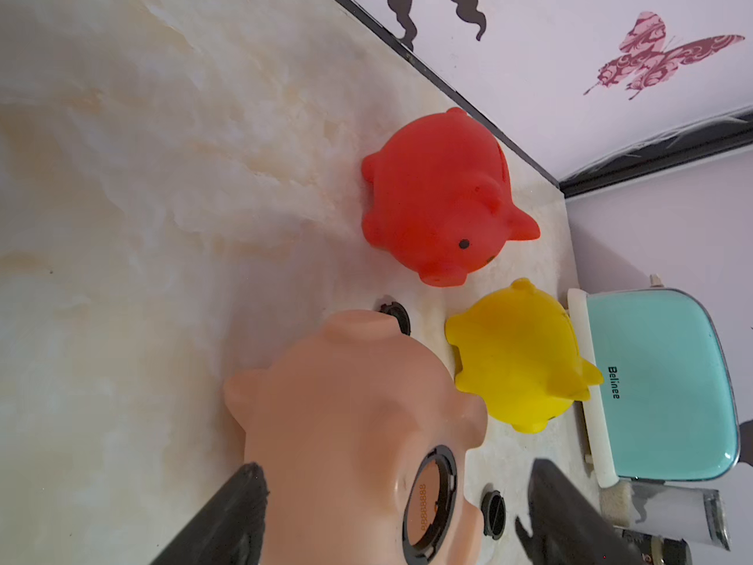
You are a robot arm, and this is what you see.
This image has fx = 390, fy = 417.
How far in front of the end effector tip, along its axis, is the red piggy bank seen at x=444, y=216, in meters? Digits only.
0.176
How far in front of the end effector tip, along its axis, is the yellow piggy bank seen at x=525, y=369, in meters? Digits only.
0.182
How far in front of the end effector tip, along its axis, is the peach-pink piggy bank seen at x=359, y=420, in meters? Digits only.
0.043
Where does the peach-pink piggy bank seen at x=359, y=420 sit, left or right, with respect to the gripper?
left
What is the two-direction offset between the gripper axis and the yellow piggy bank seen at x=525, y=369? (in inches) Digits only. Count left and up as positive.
[-4.2, -4.9]
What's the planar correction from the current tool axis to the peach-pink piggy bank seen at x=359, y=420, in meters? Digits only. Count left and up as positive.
[0.012, -0.026]
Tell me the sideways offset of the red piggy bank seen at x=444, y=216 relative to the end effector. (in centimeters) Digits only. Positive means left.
-3.4
